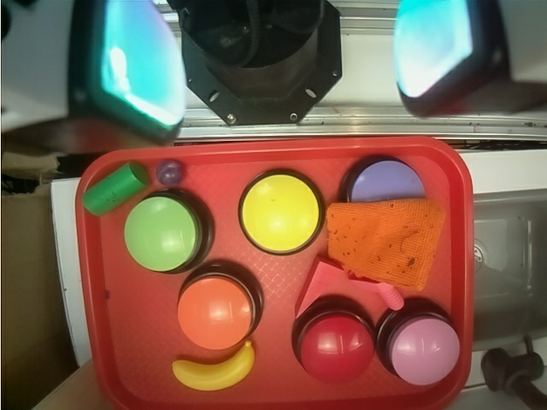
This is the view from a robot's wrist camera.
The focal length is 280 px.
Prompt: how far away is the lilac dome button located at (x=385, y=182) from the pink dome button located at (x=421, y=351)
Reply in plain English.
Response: My estimate is 18.5 cm.

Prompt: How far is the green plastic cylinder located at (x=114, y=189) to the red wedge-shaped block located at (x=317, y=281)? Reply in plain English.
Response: I'd say 22.8 cm.

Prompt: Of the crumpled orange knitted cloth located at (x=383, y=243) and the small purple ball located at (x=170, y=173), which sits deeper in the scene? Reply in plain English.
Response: It's the small purple ball.

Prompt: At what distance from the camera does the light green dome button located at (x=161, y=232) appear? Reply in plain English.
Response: Looks like 27.3 cm.

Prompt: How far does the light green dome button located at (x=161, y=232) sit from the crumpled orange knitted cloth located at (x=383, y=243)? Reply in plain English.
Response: Estimated: 20.9 cm.

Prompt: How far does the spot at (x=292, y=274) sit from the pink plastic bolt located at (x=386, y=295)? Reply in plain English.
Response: Close to 10.3 cm.

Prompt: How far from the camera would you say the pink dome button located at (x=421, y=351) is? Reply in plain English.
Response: The pink dome button located at (x=421, y=351) sits about 28.8 cm away.

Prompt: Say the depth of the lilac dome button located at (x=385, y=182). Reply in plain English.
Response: Estimated at 27.8 cm.

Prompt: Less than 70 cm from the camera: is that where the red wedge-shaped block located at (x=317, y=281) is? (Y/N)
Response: Y

